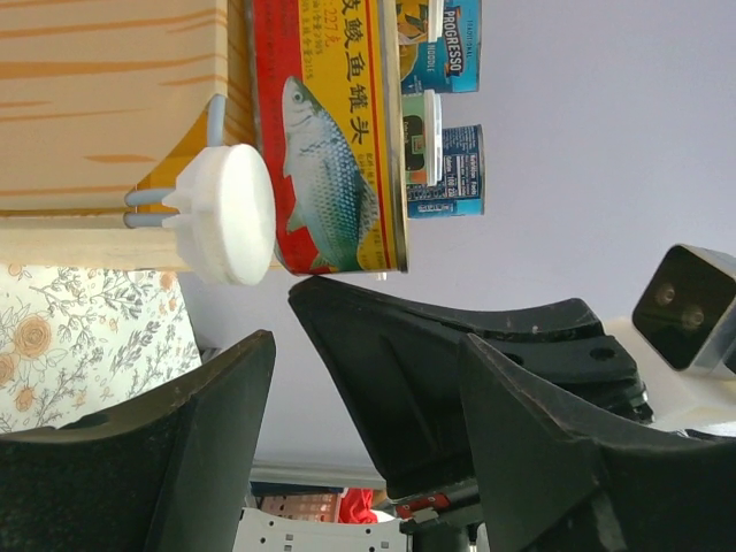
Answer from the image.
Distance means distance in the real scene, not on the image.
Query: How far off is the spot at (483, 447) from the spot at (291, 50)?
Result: The spot at (291, 50) and the spot at (483, 447) are 121 mm apart.
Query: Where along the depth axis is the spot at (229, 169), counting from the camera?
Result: The range from the camera to the spot at (229, 169) is 106 mm.
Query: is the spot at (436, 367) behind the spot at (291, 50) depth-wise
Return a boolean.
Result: true
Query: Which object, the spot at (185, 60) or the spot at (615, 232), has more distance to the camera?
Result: Comparing the spot at (615, 232) and the spot at (185, 60), the more distant object is the spot at (615, 232).
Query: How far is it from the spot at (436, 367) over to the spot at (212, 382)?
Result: The real-world distance between the spot at (436, 367) and the spot at (212, 382) is approximately 91 mm.
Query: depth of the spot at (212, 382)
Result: The distance between the lens and the spot at (212, 382) is 97 mm.
